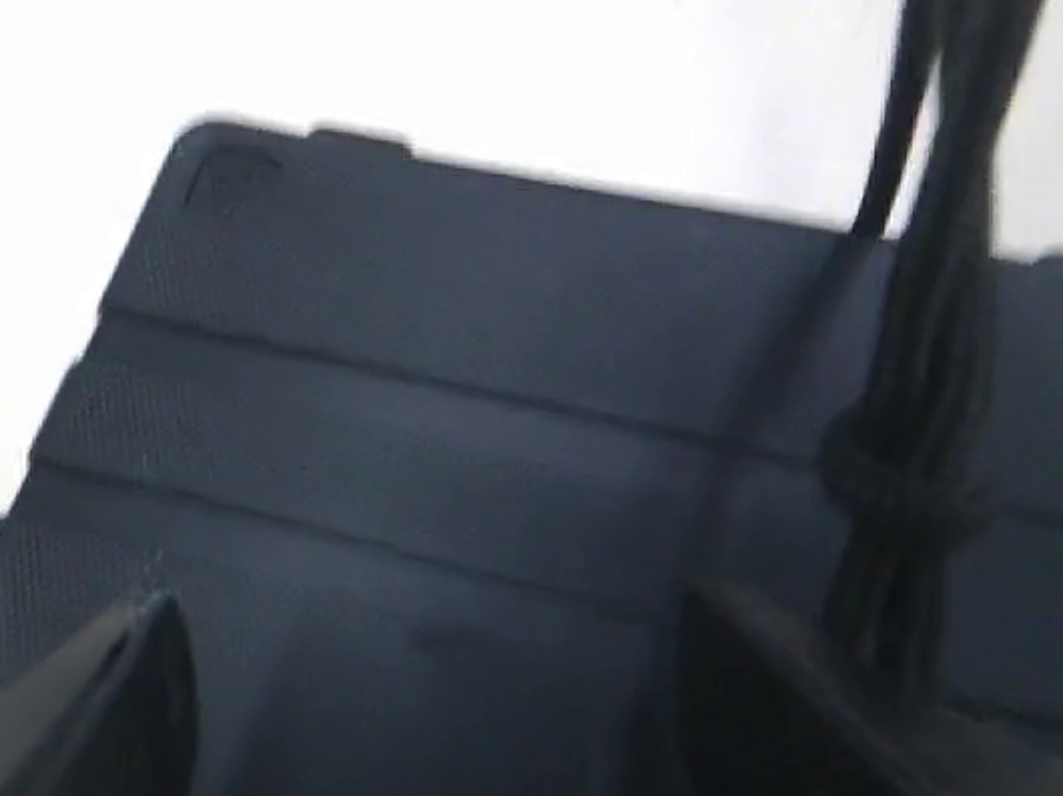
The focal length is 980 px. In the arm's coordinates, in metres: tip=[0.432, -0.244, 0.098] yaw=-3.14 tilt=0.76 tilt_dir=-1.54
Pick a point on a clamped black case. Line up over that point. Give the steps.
Clamped black case: at (396, 410)
Where the gripper would land: (443, 749)
Error right in the picture: about -0.010 m
Error up in the picture: about 0.068 m
Picture right, in the arm's axes = (cos(yaw), sin(yaw)) = (cos(-3.14), sin(-3.14)) = (-1.000, -0.002)
Picture up, in the arm's axes = (-sin(yaw), cos(yaw)) = (0.002, -1.000)
Move = error right * picture right + error up * picture up = -0.010 * (-1.000, -0.002) + 0.068 * (0.002, -1.000) = (0.010, -0.068) m
Goal = tip + move = (0.432, -0.244) + (0.010, -0.068) = (0.442, -0.312) m
Distance to move = sqrt(0.010^2 + (-0.068)^2) = 0.069 m
Lined up before the move (within 0.02 m)? 0.069 >= 0.02, so no
